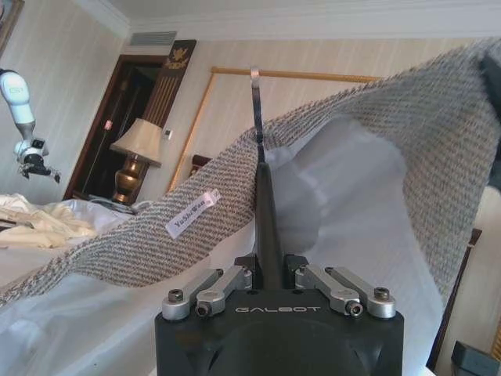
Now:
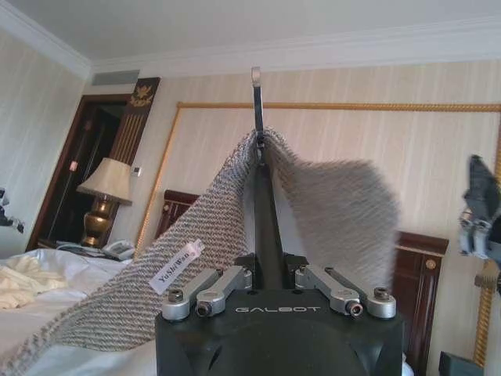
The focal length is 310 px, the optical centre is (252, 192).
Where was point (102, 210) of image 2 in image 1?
[132, 169]
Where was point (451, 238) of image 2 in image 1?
[484, 229]
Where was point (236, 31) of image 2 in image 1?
out of view
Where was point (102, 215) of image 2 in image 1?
[133, 174]
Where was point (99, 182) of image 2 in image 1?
[131, 142]
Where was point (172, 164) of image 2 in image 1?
[202, 129]
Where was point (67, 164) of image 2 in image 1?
[103, 123]
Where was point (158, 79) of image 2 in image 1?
[194, 42]
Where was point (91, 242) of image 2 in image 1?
[120, 199]
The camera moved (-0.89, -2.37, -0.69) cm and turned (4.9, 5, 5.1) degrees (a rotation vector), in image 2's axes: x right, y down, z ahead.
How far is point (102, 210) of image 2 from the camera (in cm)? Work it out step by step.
Same point in image 1: (132, 169)
Lens distortion: small
Corrected for the turn = (132, 169) rotated by (-4.9, -5, -5.1) degrees = (99, 208)
Disparity in x = 99 - 102 = -3 px, too small to triangulate
Estimated depth: about 250.8 cm
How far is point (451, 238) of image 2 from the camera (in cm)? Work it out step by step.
Same point in image 1: (484, 229)
Lens distortion: small
Corrected for the turn = (484, 229) rotated by (-4.9, -5, -5.1) degrees = (450, 234)
Disparity in y = 234 - 238 = -4 px, too small to triangulate
Estimated depth: about 163.8 cm
